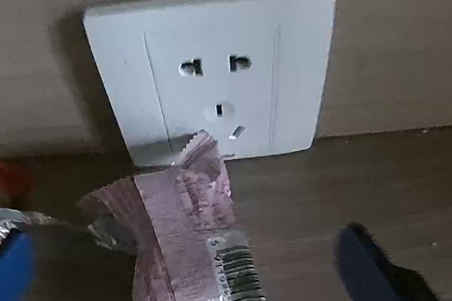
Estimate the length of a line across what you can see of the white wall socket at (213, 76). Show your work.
Physical span ≈ 8.4 cm
Edge pixels: (105, 86), (326, 66)
Span in the image = sqrt((326 - 105)^2 + (86 - 66)^2) = 222 px
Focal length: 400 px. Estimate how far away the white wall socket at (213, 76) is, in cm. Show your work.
Distance = focal length * physical span / span in the image = 400 * 8.4 / 222 = 15.1 cm
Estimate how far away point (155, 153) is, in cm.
17.6
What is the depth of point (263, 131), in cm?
16.7
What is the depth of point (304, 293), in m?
0.139
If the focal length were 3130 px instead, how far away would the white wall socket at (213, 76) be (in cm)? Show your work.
Distance = focal length * physical span / span in the image = 3130 * 8.4 / 222 = 118.4 cm
